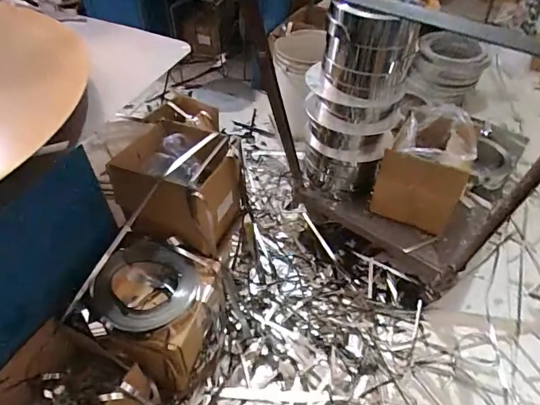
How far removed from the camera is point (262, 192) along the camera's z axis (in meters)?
1.565

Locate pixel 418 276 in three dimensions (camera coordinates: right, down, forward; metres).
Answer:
(0.519, 0.258, 1.341)

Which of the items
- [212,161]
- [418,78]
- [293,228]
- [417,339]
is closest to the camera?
[212,161]

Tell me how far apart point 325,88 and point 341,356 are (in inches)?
31.00

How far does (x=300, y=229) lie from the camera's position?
145.0cm

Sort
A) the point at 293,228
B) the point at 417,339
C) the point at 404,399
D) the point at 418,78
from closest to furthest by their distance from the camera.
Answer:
the point at 404,399
the point at 417,339
the point at 293,228
the point at 418,78

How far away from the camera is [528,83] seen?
2283mm

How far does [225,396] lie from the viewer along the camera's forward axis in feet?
3.410

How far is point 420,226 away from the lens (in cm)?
128.7

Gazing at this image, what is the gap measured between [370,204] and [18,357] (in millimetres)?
1094

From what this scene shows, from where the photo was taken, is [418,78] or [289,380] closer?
[289,380]

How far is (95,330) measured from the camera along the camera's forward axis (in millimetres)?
868

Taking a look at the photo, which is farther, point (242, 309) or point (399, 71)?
point (242, 309)

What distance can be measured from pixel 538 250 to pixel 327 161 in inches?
34.73

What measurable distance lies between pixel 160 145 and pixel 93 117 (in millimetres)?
287

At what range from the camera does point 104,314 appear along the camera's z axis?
0.843 m

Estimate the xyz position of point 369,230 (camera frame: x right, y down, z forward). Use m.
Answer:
(0.360, 0.101, 1.392)

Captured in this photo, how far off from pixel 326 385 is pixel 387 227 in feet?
1.902

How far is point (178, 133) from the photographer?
1.023 metres

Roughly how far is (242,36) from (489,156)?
1193 mm

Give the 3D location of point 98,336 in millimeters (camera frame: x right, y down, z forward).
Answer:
(-389, 304, 871)

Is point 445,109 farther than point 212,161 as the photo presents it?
Yes

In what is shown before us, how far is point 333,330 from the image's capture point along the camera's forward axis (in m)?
1.177
